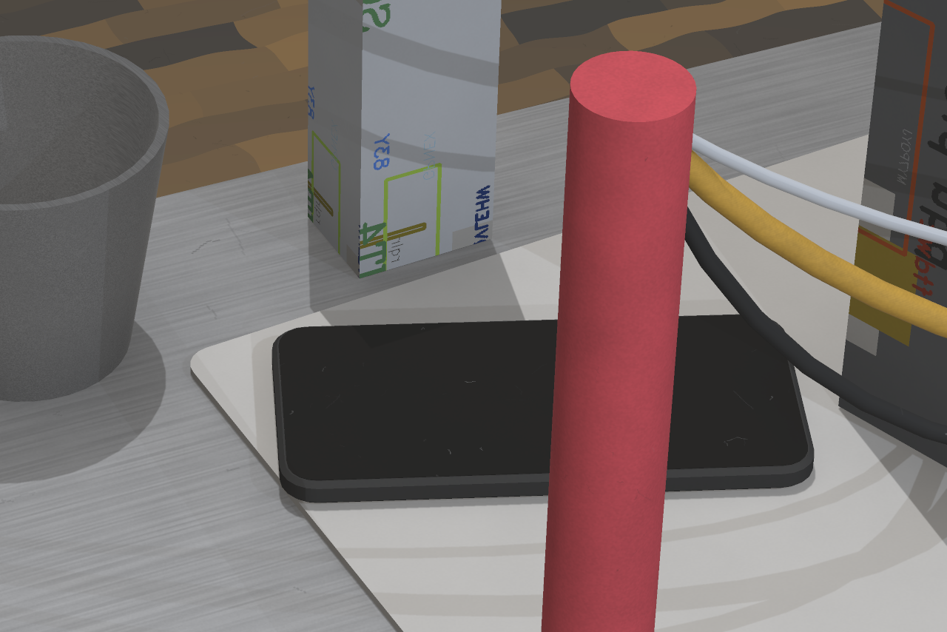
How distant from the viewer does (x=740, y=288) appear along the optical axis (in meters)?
0.828

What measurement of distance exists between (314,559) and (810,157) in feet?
0.829

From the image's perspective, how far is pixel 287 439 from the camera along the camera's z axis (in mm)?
1101

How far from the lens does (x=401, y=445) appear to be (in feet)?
3.609

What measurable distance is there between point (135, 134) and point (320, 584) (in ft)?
0.510

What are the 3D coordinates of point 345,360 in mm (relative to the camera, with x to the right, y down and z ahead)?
(-38, 13, 1131)

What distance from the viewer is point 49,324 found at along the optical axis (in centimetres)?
110.5

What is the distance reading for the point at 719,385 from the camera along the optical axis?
1.126 meters

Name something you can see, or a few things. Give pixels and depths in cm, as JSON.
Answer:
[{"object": "phone", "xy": [498, 410], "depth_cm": 111.4}]

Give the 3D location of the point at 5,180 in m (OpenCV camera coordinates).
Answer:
(-0.143, -0.041, 1.157)

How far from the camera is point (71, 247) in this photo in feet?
3.562

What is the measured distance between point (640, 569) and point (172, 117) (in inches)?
80.37

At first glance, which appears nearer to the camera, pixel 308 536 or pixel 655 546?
pixel 655 546

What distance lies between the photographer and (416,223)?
3.865 feet

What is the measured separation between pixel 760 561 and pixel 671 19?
194.8 centimetres

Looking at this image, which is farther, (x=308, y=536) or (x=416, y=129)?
(x=416, y=129)

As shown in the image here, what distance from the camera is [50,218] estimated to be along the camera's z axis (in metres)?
1.074

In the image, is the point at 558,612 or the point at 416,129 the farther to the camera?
the point at 416,129
